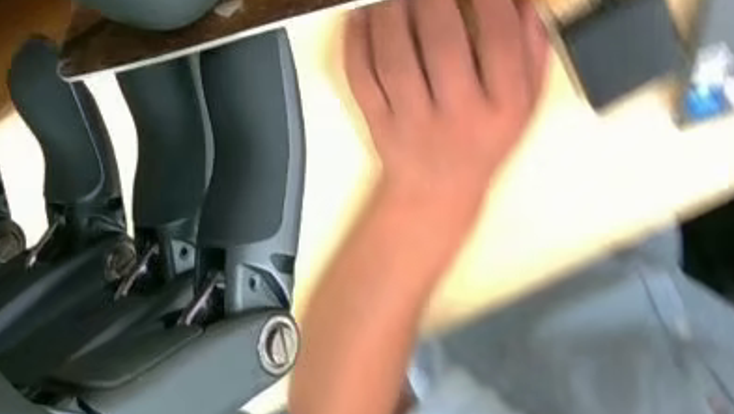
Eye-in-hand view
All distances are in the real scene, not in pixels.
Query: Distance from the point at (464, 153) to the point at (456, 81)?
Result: About 43 millimeters.
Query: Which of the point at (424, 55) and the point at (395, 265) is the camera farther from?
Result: The point at (395, 265) sits farther back.
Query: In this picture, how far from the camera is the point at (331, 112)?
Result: The camera is 459 millimeters from the point at (331, 112).
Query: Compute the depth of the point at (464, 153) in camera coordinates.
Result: About 439 millimeters.
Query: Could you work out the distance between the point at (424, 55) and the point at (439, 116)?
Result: Around 33 millimeters.
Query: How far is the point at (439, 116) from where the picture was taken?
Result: About 424 millimeters.
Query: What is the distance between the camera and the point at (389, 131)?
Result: It's roughly 434 millimeters from the lens.
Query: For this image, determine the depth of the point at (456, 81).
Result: The point at (456, 81) sits about 412 millimeters away.
